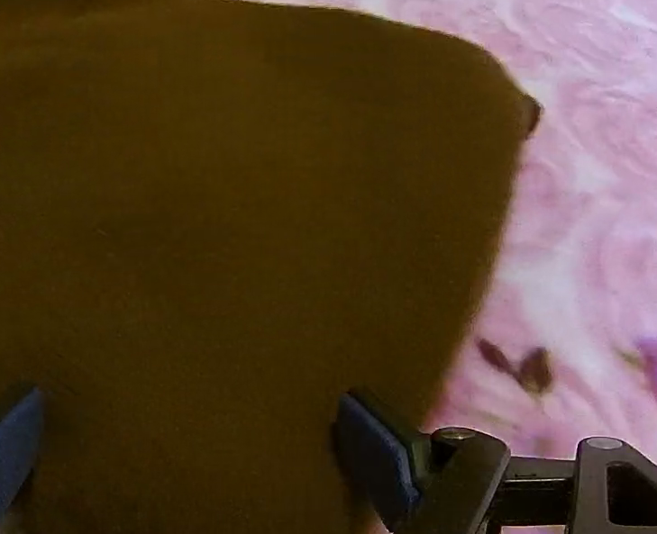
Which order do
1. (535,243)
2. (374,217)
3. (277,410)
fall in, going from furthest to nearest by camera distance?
(535,243) → (374,217) → (277,410)

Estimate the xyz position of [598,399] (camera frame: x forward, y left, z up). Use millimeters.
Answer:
(211, -94, -44)

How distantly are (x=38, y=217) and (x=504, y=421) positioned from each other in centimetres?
15.1

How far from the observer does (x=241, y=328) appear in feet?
0.480

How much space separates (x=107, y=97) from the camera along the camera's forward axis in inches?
7.92

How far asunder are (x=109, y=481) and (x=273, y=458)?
0.033 m

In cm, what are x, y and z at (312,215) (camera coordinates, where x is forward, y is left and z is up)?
(17.0, 0.4, 1.3)

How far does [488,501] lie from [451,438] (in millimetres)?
19

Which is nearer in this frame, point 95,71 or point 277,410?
point 277,410

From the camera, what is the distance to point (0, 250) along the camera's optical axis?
158mm

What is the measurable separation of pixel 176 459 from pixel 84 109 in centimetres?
12.4

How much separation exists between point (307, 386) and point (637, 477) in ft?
0.244

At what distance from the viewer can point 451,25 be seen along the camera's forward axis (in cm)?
37.7

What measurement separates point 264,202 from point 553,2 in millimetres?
364

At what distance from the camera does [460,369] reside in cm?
21.1

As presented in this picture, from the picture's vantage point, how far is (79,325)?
143 millimetres

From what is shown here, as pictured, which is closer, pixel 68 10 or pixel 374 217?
pixel 374 217

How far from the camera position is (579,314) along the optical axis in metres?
0.235

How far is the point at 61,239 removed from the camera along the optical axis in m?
0.161

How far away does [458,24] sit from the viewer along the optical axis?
0.380m

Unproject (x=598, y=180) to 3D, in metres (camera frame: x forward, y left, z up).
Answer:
(0.293, -0.129, 0.038)

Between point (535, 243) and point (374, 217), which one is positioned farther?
point (535, 243)

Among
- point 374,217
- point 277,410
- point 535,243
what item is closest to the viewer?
point 277,410
